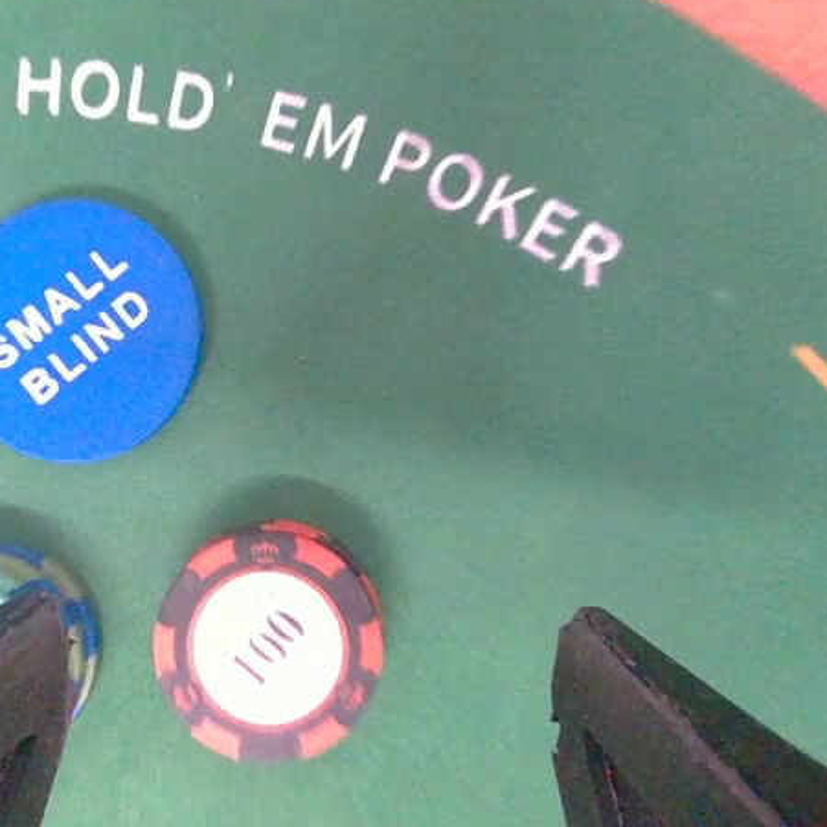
Edge to edge, the chip @ [269, 623] spans 1.6 in.
The chip @ [269, 623] and the blue disc @ [74, 322] are 2.5 in apart.
As far as I can tell, the blue disc @ [74, 322] is 5.2 in from the camera.
